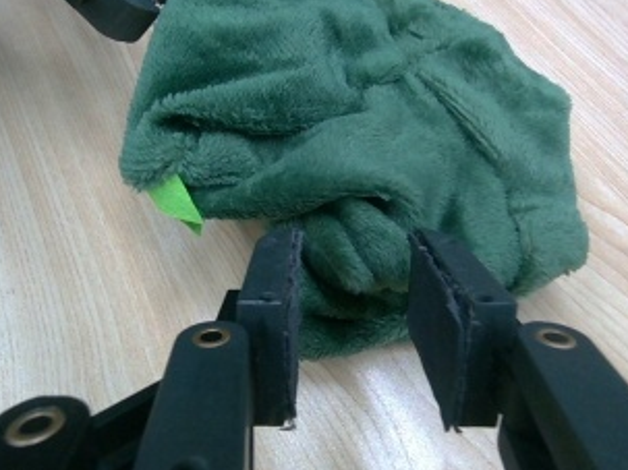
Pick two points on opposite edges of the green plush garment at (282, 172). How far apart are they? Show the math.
Actual span ~ 13.6 cm
Opposite edges: (123, 172), (571, 172)
Span in pixels = 571 - 123 = 448 px
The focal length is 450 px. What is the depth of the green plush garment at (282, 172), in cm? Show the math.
Depth = focal length * actual span / span in pixels = 450 * 13.6 / 448 = 13.7 cm
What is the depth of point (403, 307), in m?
0.13
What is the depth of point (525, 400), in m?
0.06
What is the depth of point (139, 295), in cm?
15.8
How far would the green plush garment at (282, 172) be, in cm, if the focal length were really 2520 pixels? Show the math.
Depth = focal length * actual span / span in pixels = 2520 * 13.6 / 448 = 76.5 cm
